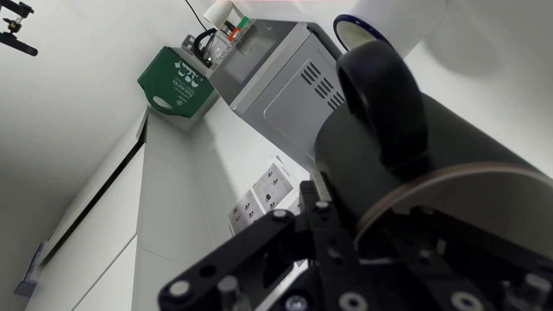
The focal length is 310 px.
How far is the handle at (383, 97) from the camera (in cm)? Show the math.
Real size ≈ 4.9 cm
Opposite edges: (358, 46), (413, 158)
Apparent size = √((413 - 358)² + (158 - 46)²) = 125 px
Depth = focal length · real size / apparent size = 310 · 4.9 / 125 = 12.2 cm
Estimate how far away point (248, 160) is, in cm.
99.1
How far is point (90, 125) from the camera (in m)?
1.328
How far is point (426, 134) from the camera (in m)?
0.116
